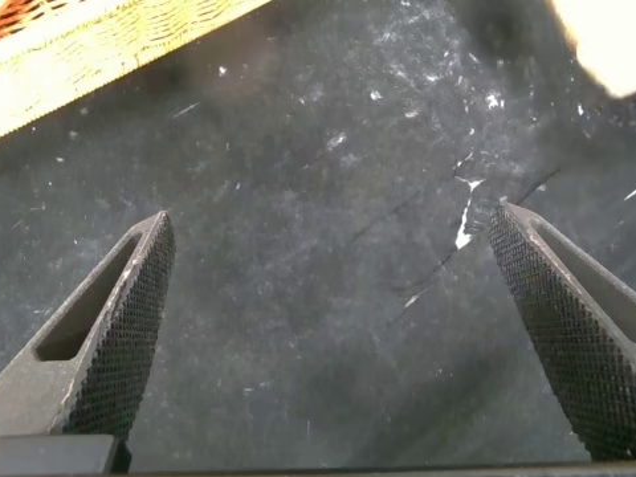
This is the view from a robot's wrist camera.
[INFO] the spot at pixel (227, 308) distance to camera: 26 centimetres
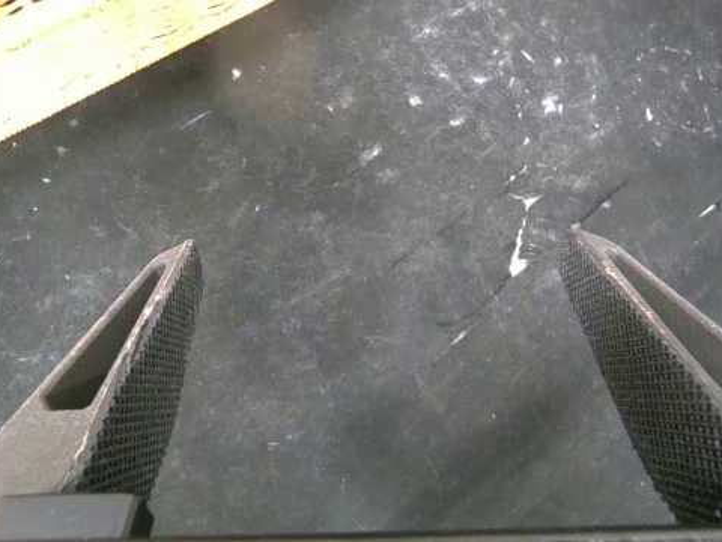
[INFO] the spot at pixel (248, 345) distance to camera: 26 centimetres
